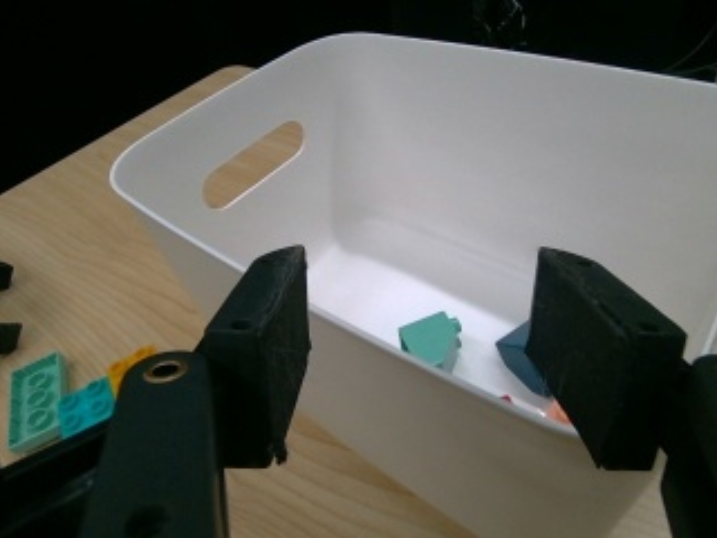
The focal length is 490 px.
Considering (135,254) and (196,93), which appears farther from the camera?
(196,93)

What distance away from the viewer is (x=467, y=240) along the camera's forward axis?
346mm

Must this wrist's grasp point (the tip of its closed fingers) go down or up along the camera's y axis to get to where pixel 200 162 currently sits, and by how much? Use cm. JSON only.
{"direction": "up", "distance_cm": 6.6}

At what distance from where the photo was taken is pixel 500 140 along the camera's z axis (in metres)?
0.282

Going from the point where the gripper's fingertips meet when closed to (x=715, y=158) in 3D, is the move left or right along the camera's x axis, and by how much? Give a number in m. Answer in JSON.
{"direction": "right", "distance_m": 0.144}

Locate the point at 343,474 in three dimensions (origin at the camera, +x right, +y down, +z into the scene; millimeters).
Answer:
(-8, 110, 261)

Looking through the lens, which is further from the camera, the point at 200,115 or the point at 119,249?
the point at 119,249

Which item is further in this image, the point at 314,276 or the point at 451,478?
the point at 314,276

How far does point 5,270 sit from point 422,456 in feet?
1.315

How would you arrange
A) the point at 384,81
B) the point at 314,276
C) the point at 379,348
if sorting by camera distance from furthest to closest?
the point at 314,276
the point at 384,81
the point at 379,348

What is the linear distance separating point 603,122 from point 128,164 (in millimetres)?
233

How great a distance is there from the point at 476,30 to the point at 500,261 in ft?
4.937

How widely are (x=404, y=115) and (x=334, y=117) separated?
49mm

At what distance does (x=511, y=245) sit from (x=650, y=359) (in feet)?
0.879

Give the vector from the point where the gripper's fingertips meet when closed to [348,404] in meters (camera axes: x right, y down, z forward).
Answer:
(-0.018, 0.048, 0.086)

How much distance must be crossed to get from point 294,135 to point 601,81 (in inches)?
14.05

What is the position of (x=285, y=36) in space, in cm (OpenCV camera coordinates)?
(-17.5, -56.2, 118.3)

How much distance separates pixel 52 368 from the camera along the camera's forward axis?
342 millimetres

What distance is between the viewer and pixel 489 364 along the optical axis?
286 mm

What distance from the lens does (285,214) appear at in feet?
1.103

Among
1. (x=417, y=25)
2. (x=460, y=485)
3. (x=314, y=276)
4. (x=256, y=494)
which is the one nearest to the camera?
(x=460, y=485)

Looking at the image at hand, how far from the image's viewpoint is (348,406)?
0.201 meters

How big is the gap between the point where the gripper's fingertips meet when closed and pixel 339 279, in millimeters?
247

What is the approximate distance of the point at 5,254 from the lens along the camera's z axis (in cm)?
46.4

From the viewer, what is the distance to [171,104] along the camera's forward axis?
63.9 centimetres

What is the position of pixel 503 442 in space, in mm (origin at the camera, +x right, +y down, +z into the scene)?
(39, 47, 129)

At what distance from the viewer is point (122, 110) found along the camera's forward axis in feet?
2.964
